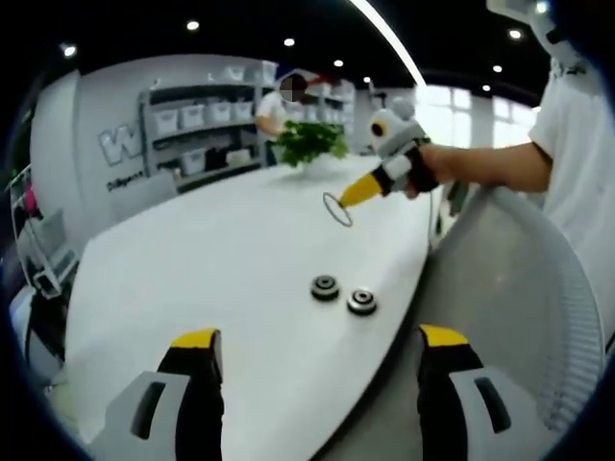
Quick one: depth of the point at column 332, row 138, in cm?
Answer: 85.2 cm.
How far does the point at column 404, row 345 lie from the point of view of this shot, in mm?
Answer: 223 mm.
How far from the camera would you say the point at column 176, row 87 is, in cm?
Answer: 133.9 cm.
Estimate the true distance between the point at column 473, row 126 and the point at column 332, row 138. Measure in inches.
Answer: 185.3 in.
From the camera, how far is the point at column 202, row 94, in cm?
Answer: 182.3 cm.
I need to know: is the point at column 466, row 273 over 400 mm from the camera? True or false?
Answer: False.
